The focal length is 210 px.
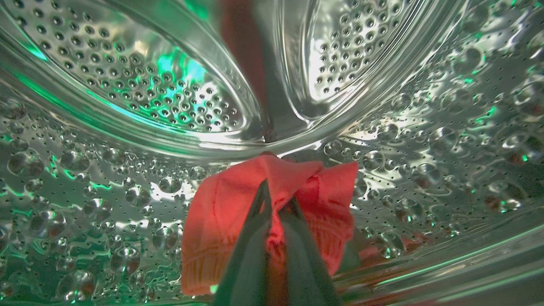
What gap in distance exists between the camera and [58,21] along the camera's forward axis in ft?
0.546
